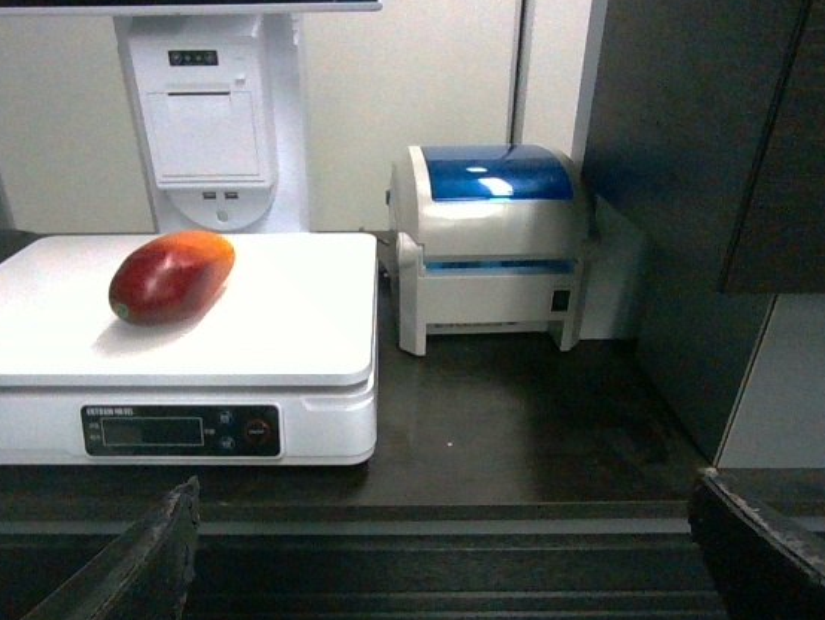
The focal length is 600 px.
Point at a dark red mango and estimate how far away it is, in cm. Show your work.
Location: (170, 277)
Edges: (162, 235), (181, 320)
Apparent size = √((181 − 162)² + (320 − 235)²) = 87 px
Physical size ≈ 6.5 cm
Distance from the camera = focal length × physical size ÷ apparent size = 600 × 6.5 ÷ 87 = 44.8 cm
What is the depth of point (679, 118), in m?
0.345
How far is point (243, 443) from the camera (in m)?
0.390
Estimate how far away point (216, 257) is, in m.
0.449
